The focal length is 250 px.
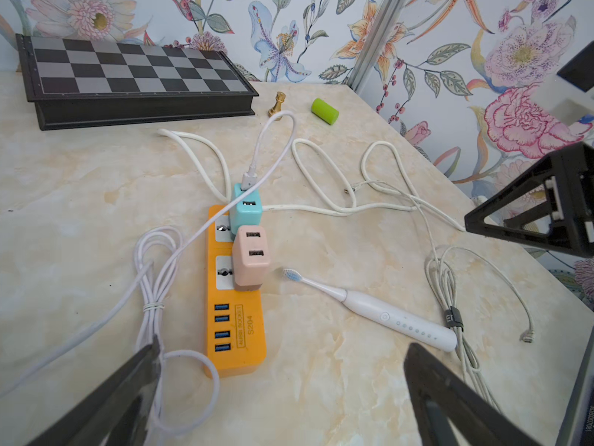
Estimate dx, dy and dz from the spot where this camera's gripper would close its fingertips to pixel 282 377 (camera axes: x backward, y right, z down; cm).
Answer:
(-13.6, -0.9, 8.4)

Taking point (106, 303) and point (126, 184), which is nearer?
point (106, 303)

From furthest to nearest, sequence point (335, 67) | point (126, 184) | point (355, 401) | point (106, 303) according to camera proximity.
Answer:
point (335, 67)
point (126, 184)
point (355, 401)
point (106, 303)

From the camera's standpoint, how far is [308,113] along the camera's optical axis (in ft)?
1.806

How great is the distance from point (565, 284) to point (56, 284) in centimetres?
83.8

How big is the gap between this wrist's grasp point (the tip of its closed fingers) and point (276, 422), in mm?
157

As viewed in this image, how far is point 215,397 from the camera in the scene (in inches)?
7.01

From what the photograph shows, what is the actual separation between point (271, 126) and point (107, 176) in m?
0.282

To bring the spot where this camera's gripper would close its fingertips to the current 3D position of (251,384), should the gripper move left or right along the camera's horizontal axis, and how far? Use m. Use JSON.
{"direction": "left", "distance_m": 0.035}

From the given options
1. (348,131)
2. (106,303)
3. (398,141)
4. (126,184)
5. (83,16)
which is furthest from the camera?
(398,141)

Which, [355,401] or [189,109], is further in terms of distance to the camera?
[189,109]

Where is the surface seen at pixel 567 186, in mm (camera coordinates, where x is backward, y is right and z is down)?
(-168, 171, -22)

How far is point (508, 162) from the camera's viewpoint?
0.568m

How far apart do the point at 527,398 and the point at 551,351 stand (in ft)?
0.360

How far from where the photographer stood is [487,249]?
0.469 metres

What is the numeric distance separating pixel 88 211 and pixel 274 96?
1.367ft

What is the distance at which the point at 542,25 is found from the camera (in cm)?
48.3

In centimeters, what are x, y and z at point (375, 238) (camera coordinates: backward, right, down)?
(-38.4, 11.6, 2.1)

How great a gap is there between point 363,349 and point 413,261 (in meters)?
0.166

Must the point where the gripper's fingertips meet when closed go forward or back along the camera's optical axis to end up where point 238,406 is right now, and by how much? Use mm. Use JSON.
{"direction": "forward", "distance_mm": 111}

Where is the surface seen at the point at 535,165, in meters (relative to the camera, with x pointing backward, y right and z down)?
(-0.186, 0.169, -0.038)

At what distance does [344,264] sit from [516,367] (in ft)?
0.808

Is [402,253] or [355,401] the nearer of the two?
[355,401]

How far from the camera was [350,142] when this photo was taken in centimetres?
53.5

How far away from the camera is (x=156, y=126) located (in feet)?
1.200

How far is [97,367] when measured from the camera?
0.619 ft

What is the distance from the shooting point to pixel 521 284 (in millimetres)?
441
